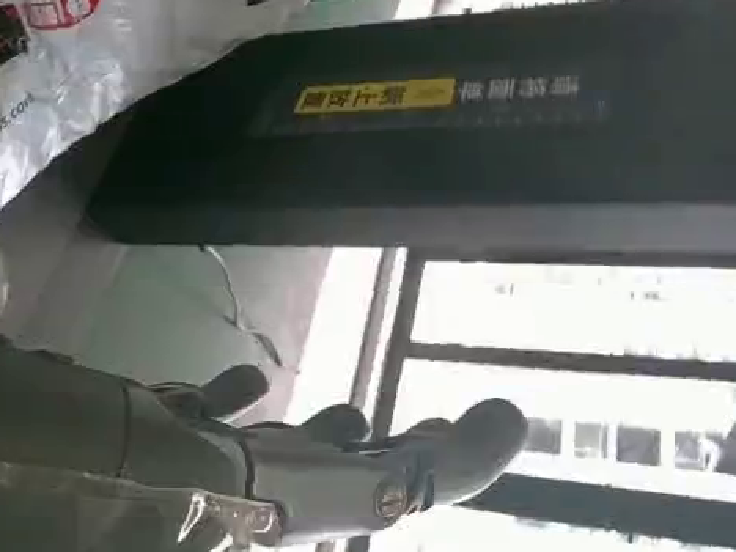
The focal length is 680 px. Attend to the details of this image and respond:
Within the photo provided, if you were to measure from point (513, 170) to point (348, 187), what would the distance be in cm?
8.1

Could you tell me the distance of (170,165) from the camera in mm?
389

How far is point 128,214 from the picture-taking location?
0.389 meters

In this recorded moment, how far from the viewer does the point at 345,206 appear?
33.4 centimetres

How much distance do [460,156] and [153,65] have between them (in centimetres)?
15.6

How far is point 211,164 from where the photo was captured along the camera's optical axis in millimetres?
379

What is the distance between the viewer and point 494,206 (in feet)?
1.022

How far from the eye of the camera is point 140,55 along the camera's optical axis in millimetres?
314

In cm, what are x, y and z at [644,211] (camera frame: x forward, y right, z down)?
(29.4, 11.8, -2.8)

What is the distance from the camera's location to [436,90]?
1.178 feet

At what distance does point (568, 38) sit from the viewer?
354mm

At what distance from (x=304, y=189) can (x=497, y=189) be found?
0.098 m

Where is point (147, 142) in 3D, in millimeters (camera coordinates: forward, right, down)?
(407, -135, -82)

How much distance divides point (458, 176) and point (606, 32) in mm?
115

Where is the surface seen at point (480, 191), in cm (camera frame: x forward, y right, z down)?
(31.7, 5.2, -4.0)

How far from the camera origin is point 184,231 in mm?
382

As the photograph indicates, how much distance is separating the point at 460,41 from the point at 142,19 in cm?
17.0

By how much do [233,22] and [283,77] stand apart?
0.069 m
